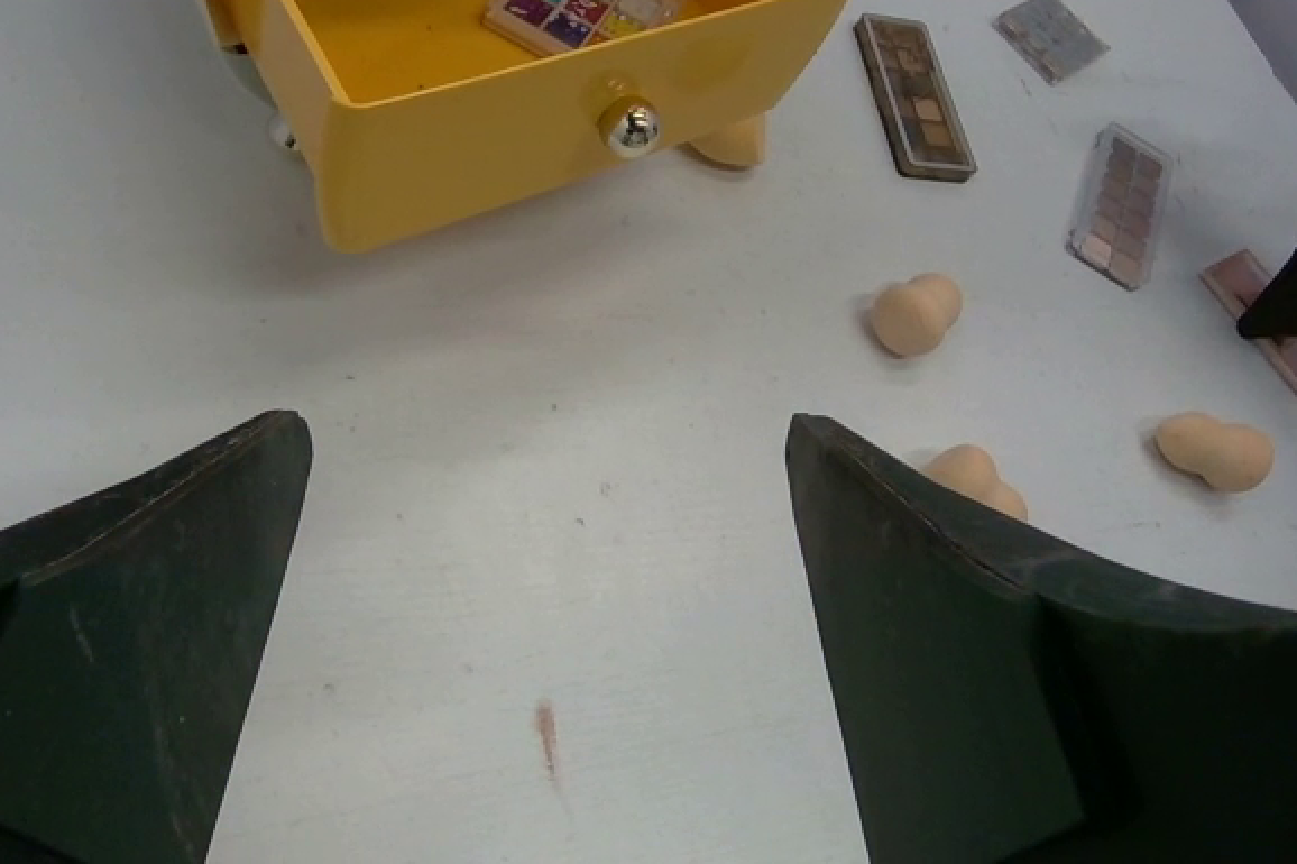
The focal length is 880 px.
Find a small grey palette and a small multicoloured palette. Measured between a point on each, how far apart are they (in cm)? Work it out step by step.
Small grey palette: pixel (1044, 32), depth ≈ 65.0 cm
Small multicoloured palette: pixel (1127, 180), depth ≈ 60.1 cm
Gap in the image plane ≈ 12.3 cm
Depth gap = 65.0 − 60.1 = 4.9 cm
Total distance = √(gap in the image plane² + depth gap²) = √(12.3² + 4.9²) = 13.2 cm
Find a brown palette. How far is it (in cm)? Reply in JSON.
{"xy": [909, 88], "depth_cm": 58.0}
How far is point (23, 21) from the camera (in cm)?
43.9
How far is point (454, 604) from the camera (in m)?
0.36
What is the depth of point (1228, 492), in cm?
49.9
